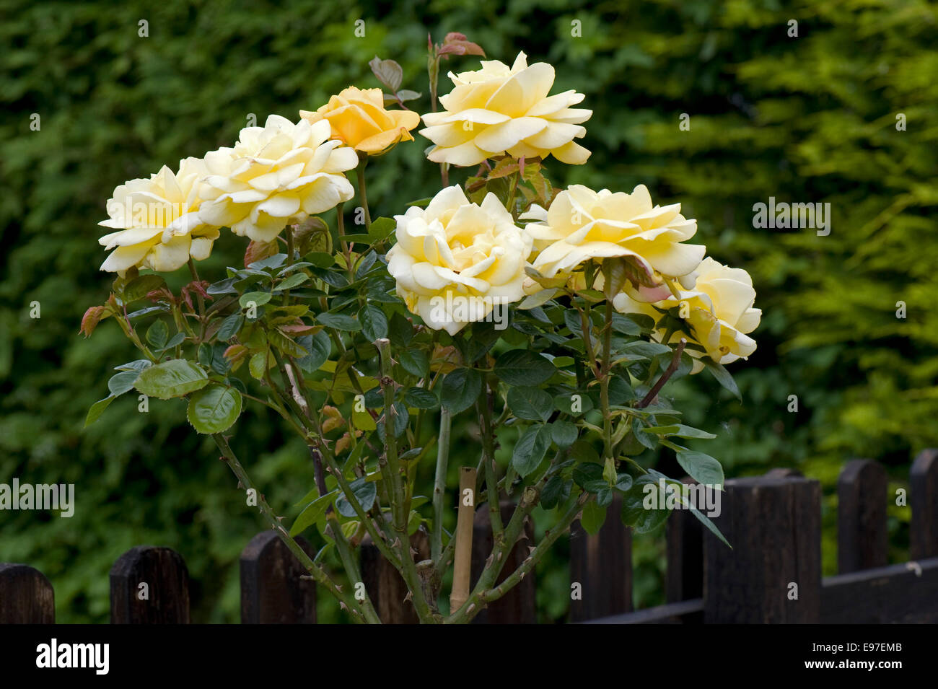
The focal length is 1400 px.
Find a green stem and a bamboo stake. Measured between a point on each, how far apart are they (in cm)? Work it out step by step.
Green stem: at (400, 489), depth ~ 87.7 cm
Bamboo stake: at (462, 540), depth ~ 91.1 cm
Offset in the image plane ~ 5.4 cm
Depth offset = 91.1 - 87.7 = 3.4 cm
Distance = sqrt(offset in the image plane**2 + depth offset**2) = sqrt(5.4**2 + 3.4**2) = 6.4 cm
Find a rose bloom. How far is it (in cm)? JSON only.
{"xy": [613, 234], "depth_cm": 78.0}
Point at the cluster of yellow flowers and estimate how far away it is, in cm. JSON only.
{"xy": [451, 221], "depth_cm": 80.3}
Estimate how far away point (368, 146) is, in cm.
85.3
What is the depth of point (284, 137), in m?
0.82
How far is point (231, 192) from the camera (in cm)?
80.3
